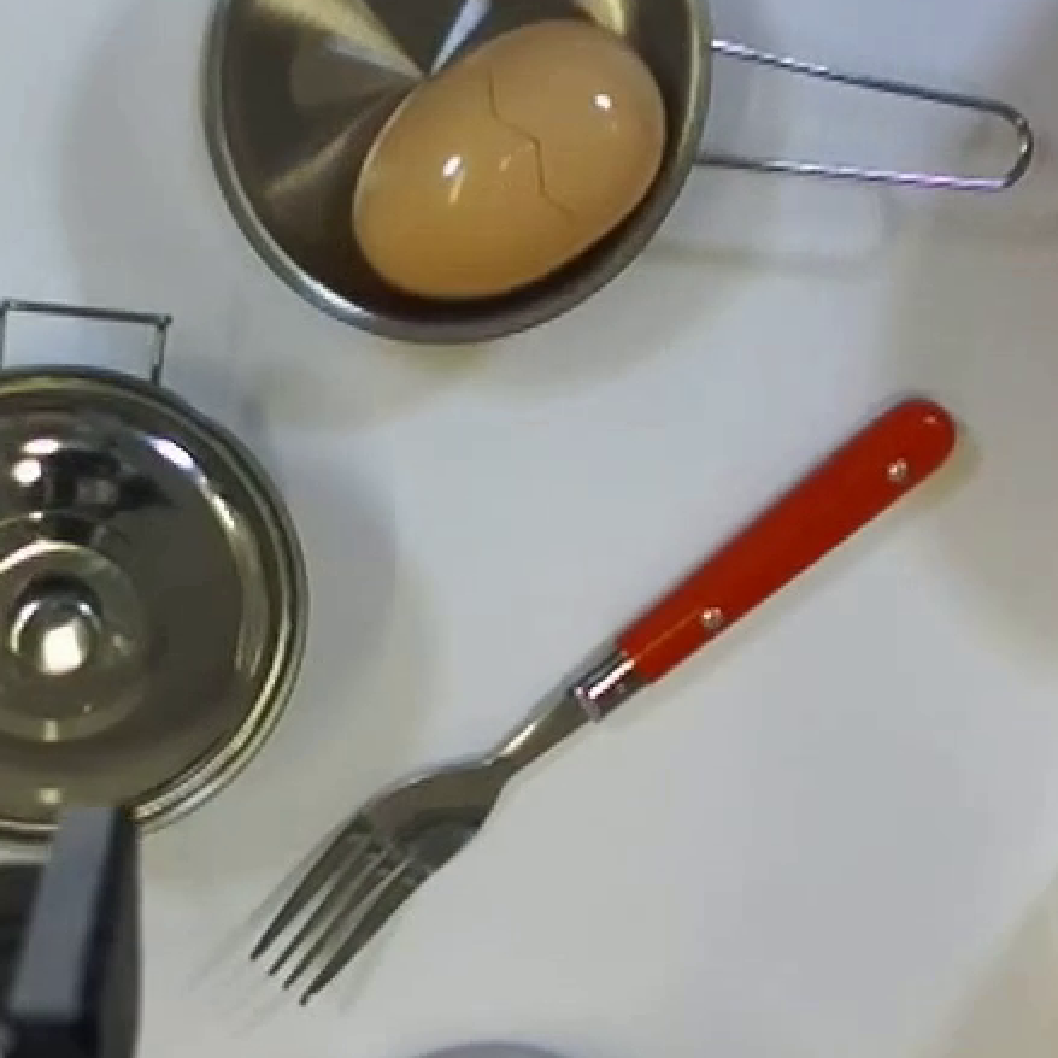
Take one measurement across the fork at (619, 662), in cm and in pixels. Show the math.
True size ~ 19.5 cm
Edges: (263, 965), (929, 401)
Apparent size = sqrt((929 - 263)**2 + (965 - 401)**2) = 873 px
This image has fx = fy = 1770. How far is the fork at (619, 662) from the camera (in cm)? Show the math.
Depth = focal length * true size / apparent size = 1770 * 19.5 / 873 = 39.5 cm
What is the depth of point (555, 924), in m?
0.422
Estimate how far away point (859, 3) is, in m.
0.360
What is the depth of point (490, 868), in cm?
41.5
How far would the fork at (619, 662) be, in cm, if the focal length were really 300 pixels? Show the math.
Depth = focal length * true size / apparent size = 300 * 19.5 / 873 = 6.7 cm
